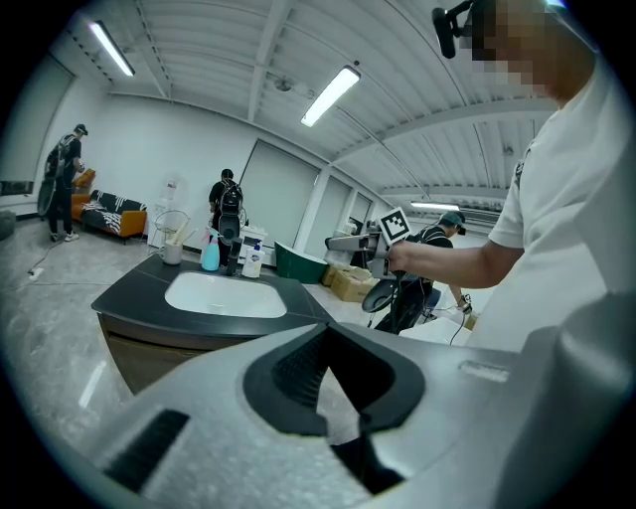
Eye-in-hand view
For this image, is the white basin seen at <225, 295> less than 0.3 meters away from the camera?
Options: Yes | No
No
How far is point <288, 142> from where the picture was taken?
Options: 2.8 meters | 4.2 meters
2.8 meters
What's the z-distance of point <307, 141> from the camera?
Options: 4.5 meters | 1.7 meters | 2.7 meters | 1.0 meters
2.7 meters
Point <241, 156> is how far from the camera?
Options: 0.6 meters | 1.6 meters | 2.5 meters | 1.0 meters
2.5 meters
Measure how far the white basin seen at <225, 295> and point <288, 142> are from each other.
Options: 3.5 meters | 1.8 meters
3.5 meters
